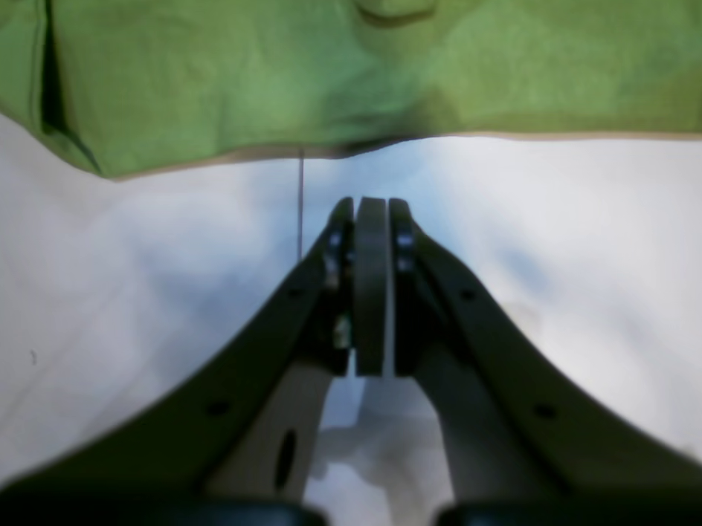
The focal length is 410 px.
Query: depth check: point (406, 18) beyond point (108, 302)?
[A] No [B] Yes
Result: [A] No
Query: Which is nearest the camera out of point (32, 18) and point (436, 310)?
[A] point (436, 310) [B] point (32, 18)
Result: [A] point (436, 310)
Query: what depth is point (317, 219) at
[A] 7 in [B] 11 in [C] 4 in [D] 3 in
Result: [A] 7 in
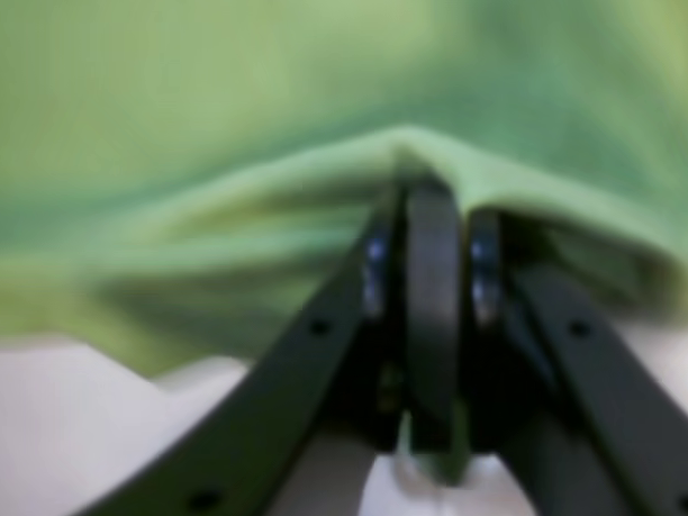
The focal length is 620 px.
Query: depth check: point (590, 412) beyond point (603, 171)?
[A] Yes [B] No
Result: [B] No
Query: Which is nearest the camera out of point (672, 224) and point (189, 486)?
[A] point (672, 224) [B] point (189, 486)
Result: [B] point (189, 486)
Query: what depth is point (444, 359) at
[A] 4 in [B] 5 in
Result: [A] 4 in
